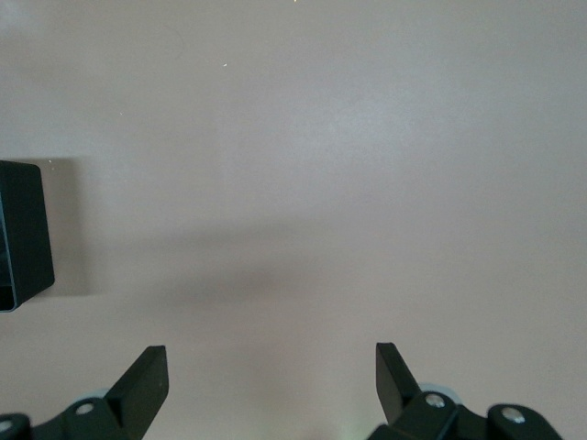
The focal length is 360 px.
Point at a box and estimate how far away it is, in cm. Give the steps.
Pixel: (23, 235)
Opposite edges: (27, 163), (27, 301)
Span in pixels = 301 - 163 = 138 px
Actual span ≈ 22.5 cm
Depth = focal length × actual span / span in pixels = 360 × 22.5 / 138 = 58.7 cm
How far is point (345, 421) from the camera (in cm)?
68.1
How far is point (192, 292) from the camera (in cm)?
64.9
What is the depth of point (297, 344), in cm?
65.9
